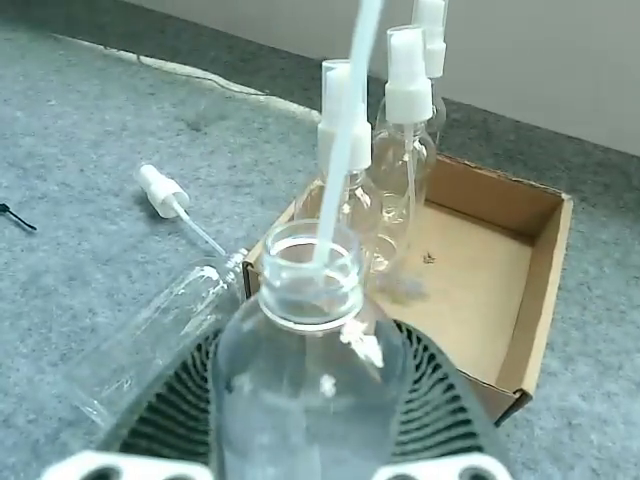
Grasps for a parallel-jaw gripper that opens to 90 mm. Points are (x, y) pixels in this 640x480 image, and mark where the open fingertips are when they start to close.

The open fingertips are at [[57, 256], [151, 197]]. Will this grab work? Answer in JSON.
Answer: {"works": false, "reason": "finger_hits_object"}

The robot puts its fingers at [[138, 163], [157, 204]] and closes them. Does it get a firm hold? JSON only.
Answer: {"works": false, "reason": "finger_hits_object"}

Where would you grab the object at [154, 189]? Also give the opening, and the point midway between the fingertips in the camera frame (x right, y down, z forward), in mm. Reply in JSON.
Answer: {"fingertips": [[134, 217], [185, 187]], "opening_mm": 43, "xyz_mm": [-119, -27, 316]}

